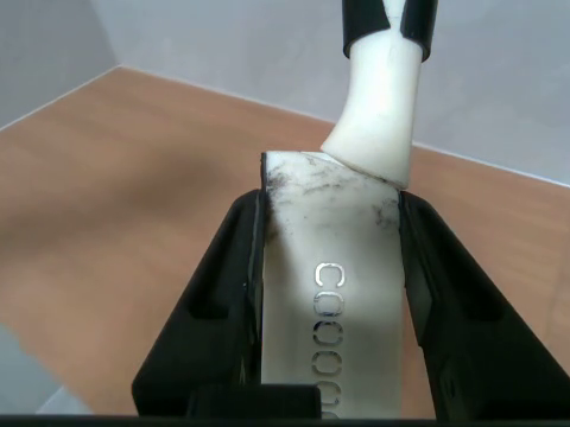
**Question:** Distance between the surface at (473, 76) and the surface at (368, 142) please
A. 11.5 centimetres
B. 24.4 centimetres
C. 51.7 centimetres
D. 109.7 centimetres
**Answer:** C

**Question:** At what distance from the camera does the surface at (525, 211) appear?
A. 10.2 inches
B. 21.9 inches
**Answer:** B

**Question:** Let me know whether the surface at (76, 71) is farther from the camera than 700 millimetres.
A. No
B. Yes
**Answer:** B

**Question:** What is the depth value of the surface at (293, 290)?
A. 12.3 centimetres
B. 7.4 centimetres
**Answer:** A

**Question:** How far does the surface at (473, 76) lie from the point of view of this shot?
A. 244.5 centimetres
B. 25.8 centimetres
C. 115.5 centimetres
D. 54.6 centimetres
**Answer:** D

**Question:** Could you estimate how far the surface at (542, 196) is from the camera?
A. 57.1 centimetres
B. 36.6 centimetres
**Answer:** A

